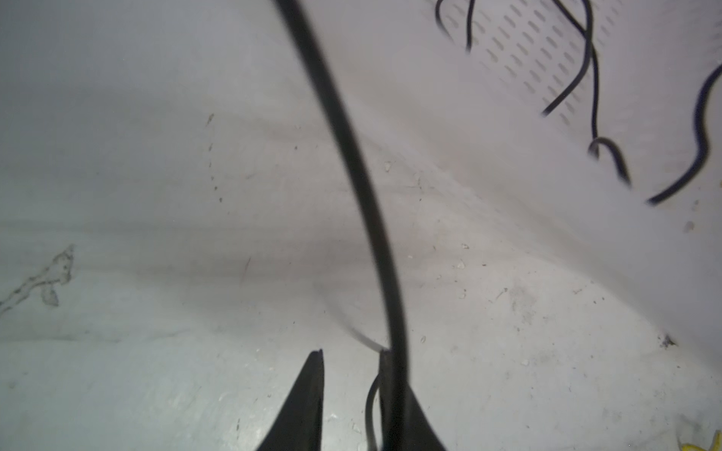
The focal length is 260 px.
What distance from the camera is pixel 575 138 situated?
0.562 ft

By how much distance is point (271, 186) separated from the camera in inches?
5.25

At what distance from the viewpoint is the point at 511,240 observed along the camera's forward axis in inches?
6.44

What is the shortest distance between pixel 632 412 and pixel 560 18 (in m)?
0.249

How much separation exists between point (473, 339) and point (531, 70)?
0.162 meters

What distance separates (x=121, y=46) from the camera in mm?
122

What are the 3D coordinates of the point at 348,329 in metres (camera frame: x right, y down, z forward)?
(-0.007, 0.052, 0.138)

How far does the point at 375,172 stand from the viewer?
0.147 m

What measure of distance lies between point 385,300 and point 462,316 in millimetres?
48

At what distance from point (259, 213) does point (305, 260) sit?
3.3cm

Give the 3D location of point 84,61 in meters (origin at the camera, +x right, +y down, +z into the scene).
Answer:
(-0.133, -0.074, 0.118)

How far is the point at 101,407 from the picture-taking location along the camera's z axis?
0.364 feet

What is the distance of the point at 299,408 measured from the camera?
6.8 cm

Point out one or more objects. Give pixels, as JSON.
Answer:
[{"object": "black cable", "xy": [351, 155]}]

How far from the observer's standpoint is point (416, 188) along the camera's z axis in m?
0.152

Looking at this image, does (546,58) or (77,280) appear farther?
(546,58)
